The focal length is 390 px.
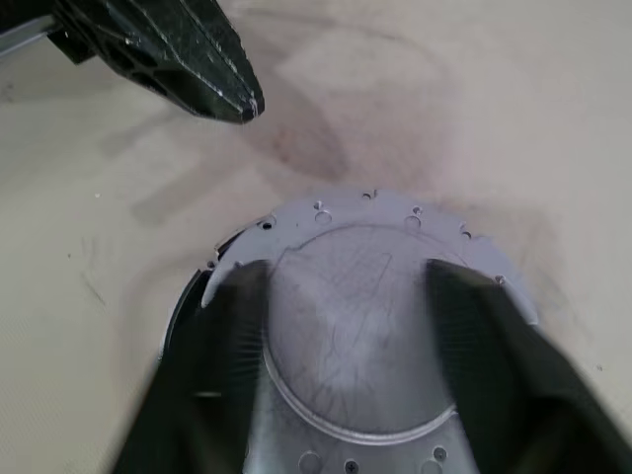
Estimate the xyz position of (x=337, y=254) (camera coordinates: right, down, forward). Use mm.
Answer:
(7, 5, 106)

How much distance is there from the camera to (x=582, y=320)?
0.15 metres

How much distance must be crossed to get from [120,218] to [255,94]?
97mm

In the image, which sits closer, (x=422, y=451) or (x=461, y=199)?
(x=422, y=451)

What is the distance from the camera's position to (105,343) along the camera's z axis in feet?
0.46

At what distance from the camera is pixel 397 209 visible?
11.8 centimetres

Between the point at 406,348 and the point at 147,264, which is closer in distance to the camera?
the point at 406,348

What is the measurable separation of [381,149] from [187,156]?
91 millimetres

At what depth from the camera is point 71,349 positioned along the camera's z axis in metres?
0.14

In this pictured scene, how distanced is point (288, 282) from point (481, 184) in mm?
119

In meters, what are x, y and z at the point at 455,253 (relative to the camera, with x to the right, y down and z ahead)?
(0.040, 0.005, 0.109)

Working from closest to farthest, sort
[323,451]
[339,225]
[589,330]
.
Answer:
[323,451] < [339,225] < [589,330]

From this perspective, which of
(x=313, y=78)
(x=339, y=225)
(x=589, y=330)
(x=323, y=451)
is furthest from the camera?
(x=313, y=78)

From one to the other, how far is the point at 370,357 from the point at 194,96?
0.08 metres

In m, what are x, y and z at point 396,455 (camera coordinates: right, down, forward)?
(0.018, 0.048, 0.084)

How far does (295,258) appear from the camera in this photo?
106mm

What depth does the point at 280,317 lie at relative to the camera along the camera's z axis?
0.10 metres

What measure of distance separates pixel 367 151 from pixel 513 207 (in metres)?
0.07

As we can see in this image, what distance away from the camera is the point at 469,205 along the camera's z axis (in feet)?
0.56

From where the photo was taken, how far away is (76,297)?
14.7 centimetres

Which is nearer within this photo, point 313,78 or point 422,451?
point 422,451

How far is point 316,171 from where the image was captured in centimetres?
17.9

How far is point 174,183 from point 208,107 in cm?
8.2
